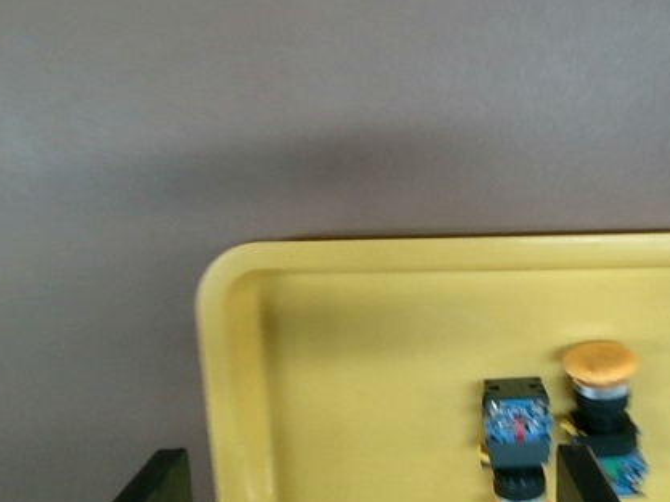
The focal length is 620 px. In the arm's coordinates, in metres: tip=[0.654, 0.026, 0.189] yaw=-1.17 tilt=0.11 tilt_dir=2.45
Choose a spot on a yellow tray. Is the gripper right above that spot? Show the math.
Yellow tray: pixel (349, 353)
Spot straight below the gripper: (425, 280)
Error right in the image ≈ -0.044 m
Error up in the image ≈ -0.043 m
Image right, in the arm's axes = (cos(yaw), sin(yaw)) = (cos(-1.17), sin(-1.17)) = (0.390, -0.921)
Image up, in the arm's axes = (-sin(yaw), cos(yaw)) = (0.921, 0.390)
Move = error right * image right + error up * image up = -0.044 * (0.390, -0.921) + (-0.043) * (0.921, 0.390) = (-0.057, 0.024) m
Target = tip + move = (0.654, 0.026) + (-0.057, 0.024) = (0.597, 0.050) m
Length of the move = sqrt((-0.057)^2 + 0.024^2) = 0.062 m
Lined up (within 0.02 m)? 0.062 >= 0.02, so no
